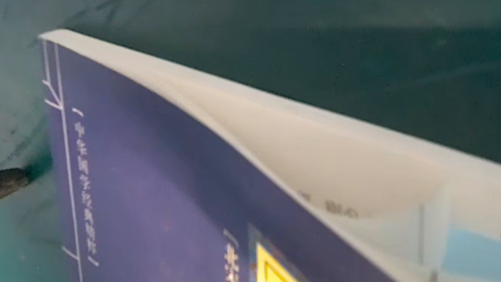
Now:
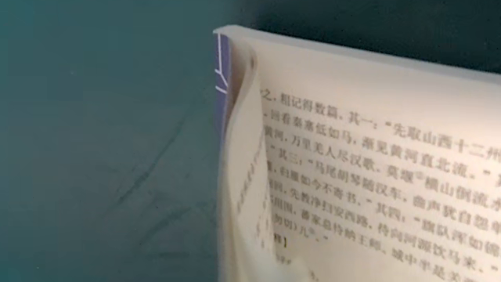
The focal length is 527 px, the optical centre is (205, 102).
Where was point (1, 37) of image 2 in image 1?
out of view
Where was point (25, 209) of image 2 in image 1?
out of view
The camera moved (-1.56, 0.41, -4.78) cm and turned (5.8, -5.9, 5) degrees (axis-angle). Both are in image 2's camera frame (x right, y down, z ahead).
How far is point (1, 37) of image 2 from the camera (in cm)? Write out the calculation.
Same point in image 1: out of view, so can't triangulate
Depth ≈ 28.8 cm
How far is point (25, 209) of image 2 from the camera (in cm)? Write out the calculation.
Same point in image 1: out of view, so can't triangulate
Depth ≈ 32.5 cm
